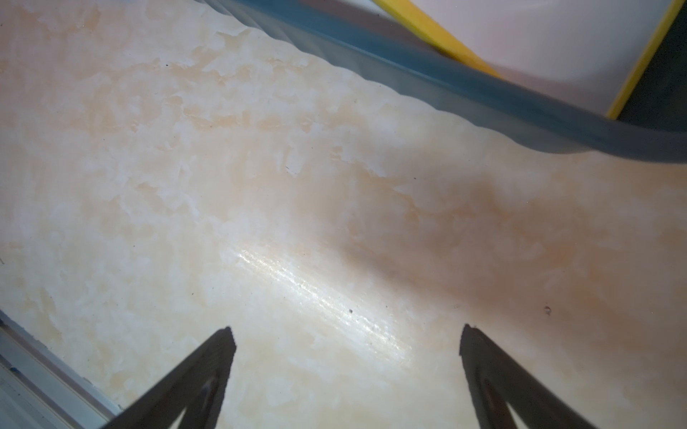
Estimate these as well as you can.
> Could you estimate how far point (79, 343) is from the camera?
about 21.2 cm
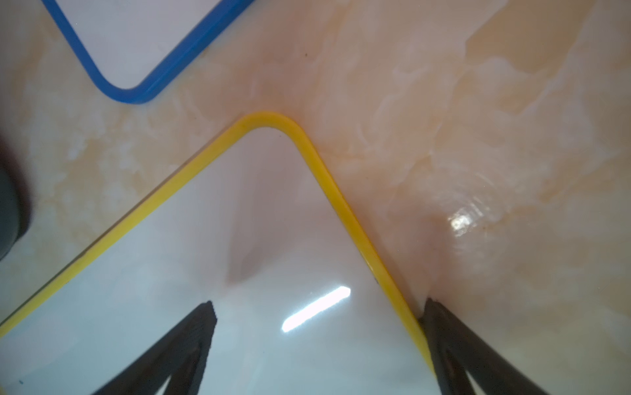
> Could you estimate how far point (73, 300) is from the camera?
about 13.8 cm
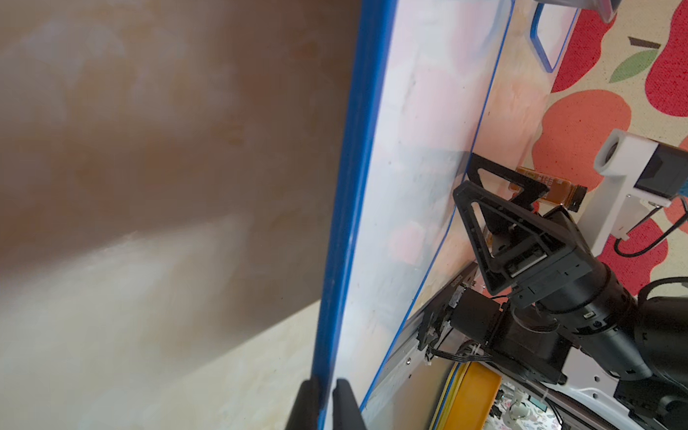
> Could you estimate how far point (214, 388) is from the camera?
about 15.7 cm
